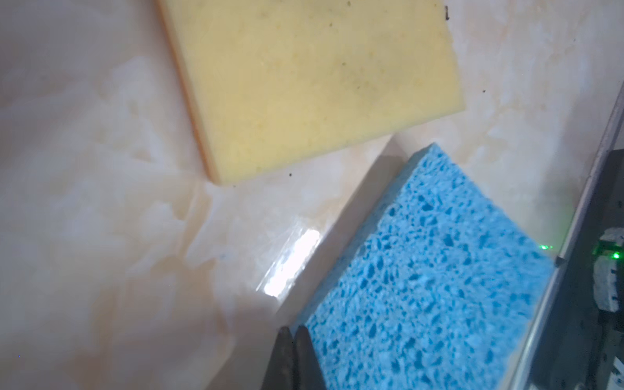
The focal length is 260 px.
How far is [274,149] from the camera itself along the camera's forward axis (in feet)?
0.273

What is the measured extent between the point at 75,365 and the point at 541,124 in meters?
0.276

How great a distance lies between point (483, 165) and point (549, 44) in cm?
11.6

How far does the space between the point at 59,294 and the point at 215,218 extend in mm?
49

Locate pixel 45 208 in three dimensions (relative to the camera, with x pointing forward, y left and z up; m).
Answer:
(0.071, 0.078, -0.004)

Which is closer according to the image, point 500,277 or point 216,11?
point 216,11

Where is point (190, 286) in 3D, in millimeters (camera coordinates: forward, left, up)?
(89, 43, -30)

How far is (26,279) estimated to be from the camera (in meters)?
0.069

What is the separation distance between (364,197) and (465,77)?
9.8 centimetres

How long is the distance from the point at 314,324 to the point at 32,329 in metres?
0.085

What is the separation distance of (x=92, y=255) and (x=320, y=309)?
7.6cm

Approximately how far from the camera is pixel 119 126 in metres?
0.080

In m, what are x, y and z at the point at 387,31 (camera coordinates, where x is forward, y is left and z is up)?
(0.104, -0.029, 0.059)

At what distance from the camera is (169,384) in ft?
0.282

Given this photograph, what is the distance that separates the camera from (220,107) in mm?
76

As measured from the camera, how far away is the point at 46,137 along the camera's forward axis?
0.234ft

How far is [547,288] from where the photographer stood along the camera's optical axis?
195 mm

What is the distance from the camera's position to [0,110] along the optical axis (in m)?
0.067

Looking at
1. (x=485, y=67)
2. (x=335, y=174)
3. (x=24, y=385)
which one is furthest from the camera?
(x=485, y=67)

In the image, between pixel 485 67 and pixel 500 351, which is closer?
pixel 500 351

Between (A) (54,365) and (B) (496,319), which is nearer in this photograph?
(A) (54,365)

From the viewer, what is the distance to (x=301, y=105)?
0.286 ft

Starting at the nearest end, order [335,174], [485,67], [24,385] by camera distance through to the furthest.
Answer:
[24,385] < [335,174] < [485,67]
